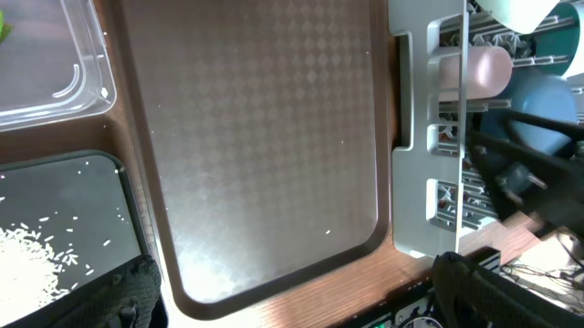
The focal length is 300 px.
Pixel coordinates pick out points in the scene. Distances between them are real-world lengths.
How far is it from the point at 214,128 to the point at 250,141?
4.1 centimetres

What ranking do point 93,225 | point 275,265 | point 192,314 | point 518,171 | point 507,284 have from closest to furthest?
point 507,284, point 518,171, point 93,225, point 192,314, point 275,265

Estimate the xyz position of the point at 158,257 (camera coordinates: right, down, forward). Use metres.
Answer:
(-0.134, 0.092, 0.291)

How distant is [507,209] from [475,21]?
0.28 metres

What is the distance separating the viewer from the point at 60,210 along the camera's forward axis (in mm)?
251

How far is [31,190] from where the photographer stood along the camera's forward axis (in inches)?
9.46

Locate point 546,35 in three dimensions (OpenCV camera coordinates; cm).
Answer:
(39.4, -20.1, 45.9)

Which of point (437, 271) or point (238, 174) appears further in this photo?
point (238, 174)

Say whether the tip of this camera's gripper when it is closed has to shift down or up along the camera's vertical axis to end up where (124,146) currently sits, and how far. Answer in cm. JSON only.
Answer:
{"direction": "up", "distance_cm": 5.0}

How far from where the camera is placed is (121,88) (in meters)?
0.26

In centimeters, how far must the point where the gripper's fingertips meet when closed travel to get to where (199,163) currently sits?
22.9

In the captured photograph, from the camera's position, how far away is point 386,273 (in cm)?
46.1

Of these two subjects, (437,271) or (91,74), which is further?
(91,74)

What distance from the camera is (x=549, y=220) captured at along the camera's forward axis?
22.9 cm

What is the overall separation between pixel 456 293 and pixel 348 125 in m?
0.31

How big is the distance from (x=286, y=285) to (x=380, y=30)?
1.137ft

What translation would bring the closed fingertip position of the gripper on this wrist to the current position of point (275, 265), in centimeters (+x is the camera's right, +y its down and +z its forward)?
(-2.2, 9.0, 26.7)

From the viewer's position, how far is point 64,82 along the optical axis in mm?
237

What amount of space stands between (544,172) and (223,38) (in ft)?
0.97

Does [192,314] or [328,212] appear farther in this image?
[328,212]

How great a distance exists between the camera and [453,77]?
1.105 ft

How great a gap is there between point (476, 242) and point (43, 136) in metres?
0.68

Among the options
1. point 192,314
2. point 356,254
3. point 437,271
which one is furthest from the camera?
point 356,254

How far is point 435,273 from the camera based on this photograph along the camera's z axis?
9.4 centimetres

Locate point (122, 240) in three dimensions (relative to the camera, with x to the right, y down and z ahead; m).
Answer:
(-0.161, 0.071, 0.276)

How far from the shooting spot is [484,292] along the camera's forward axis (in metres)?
0.07

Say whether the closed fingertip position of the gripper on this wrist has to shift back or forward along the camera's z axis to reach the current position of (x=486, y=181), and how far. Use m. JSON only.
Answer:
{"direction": "forward", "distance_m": 0.155}
